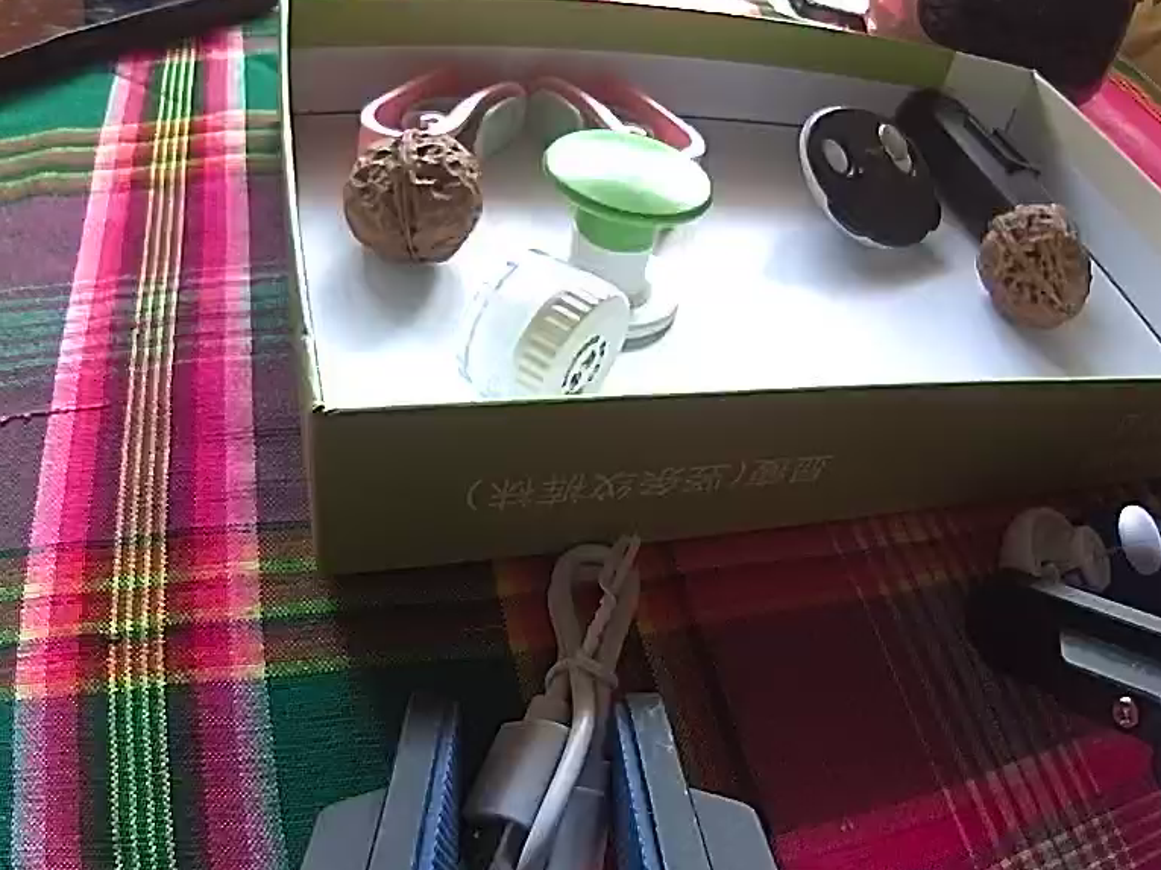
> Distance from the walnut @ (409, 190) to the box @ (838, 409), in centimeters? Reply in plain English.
The distance separating the box @ (838, 409) and the walnut @ (409, 190) is roughly 9.2 cm.
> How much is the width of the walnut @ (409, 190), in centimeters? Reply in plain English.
The walnut @ (409, 190) is roughly 2.8 cm across.
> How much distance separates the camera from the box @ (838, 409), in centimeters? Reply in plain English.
In camera coordinates, the box @ (838, 409) has a depth of 13.4 cm.
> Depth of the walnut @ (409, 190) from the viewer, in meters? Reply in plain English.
The walnut @ (409, 190) is at a depth of 0.174 m.
